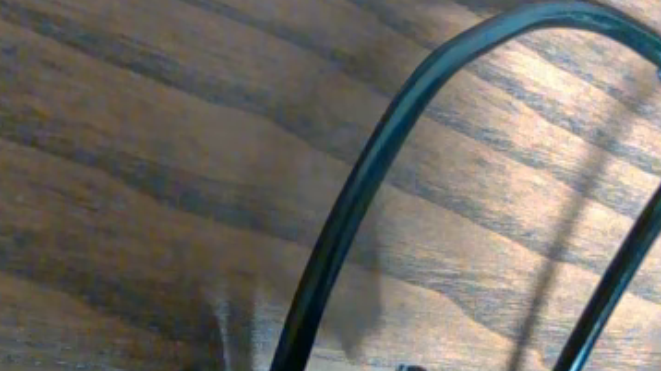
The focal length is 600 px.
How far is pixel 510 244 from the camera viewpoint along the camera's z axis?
0.393 feet

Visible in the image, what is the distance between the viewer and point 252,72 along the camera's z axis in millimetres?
90

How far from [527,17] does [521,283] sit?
52mm

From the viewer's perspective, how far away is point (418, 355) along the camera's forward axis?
11.5 cm

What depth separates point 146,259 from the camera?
8.8 cm

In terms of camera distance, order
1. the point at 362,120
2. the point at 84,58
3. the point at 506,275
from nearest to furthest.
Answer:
the point at 84,58 → the point at 362,120 → the point at 506,275

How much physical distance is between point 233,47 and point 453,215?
0.167 ft

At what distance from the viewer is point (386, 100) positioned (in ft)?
0.332

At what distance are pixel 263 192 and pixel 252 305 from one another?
19 millimetres

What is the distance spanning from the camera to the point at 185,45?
85 mm

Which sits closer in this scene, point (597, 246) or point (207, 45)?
point (207, 45)

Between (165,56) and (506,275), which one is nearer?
(165,56)

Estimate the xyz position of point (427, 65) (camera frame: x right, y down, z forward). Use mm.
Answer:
(16, -20, 100)

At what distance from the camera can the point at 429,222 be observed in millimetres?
110

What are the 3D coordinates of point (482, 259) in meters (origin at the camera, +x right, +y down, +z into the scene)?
(0.029, 0.014, 0.117)

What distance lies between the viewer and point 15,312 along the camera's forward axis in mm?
82

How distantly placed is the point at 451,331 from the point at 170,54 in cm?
7.4

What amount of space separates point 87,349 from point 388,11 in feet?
0.231

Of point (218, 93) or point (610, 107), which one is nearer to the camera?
point (218, 93)

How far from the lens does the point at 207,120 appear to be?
0.290ft

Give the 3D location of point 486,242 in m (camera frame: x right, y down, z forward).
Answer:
(0.030, 0.011, 0.117)

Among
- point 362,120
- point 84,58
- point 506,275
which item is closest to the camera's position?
point 84,58

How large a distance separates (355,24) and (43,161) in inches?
2.01
